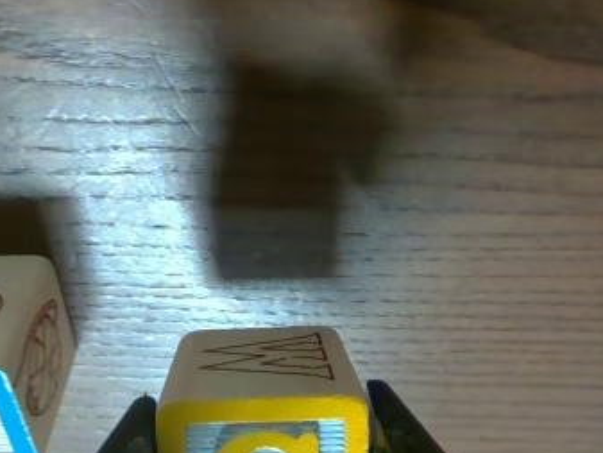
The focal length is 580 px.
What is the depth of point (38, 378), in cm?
11.1
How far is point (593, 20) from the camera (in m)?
0.094
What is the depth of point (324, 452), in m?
0.081
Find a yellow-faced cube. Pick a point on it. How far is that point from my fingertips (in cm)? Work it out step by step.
Where the fingertips would meet: pixel (243, 437), depth: about 9.5 cm
Yellow-faced cube: pixel (263, 421), depth: about 8.0 cm
Ahead = object depth - fingertip depth = 8.0 - 9.5 = -1.5 cm
Right of the fingertips: about 0.3 cm
Down from the fingertips: about -0.8 cm
Straight-line distance = sqrt(ahead^2 + right^2 + down^2) = sqrt((-1.5)^2 + 0.3^2 + (-0.8)^2) = 1.7 cm
